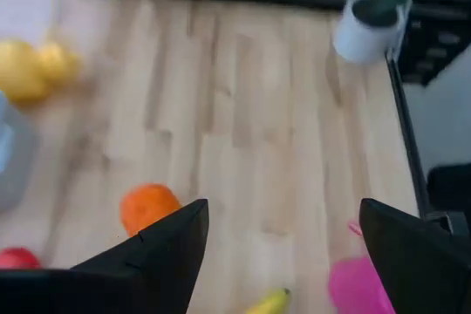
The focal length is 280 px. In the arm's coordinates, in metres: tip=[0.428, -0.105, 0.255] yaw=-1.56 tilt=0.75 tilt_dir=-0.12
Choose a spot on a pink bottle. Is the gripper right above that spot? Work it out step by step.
Pink bottle: at (358, 293)
Going straight down, the gripper lands at: (244, 256)
Offset right in the image ~ 0.137 m
Offset up in the image ~ -0.042 m
Image right, in the arm's axes = (cos(yaw), sin(yaw)) = (cos(-1.56), sin(-1.56)) = (0.011, -1.000)
Image up, in the arm's axes = (-sin(yaw), cos(yaw)) = (1.000, 0.011)
Move = offset right * image right + offset up * image up = 0.137 * (0.011, -1.000) + (-0.042) * (1.000, 0.011) = (-0.040, -0.137) m
New position = tip + move = (0.428, -0.105) + (-0.040, -0.137) = (0.388, -0.242) m
Length of the move = sqrt((-0.040)**2 + (-0.137)**2) = 0.143 m
Lined up (within 0.02 m)? 0.143 >= 0.02, so no
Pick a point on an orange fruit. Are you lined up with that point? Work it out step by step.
Orange fruit: at (150, 203)
Going straight down, the gripper lands at: (244, 256)
Offset right in the image ~ -0.108 m
Offset up in the image ~ 0.050 m
Image right, in the arm's axes = (cos(yaw), sin(yaw)) = (cos(-1.56), sin(-1.56)) = (0.011, -1.000)
Image up, in the arm's axes = (-sin(yaw), cos(yaw)) = (1.000, 0.011)
Move = offset right * image right + offset up * image up = -0.108 * (0.011, -1.000) + 0.050 * (1.000, 0.011) = (0.049, 0.109) m
New position = tip + move = (0.428, -0.105) + (0.049, 0.109) = (0.477, 0.004) m
Length of the move = sqrt(0.049**2 + 0.109**2) = 0.120 m
Lined up (within 0.02 m)? 0.120 >= 0.02, so no
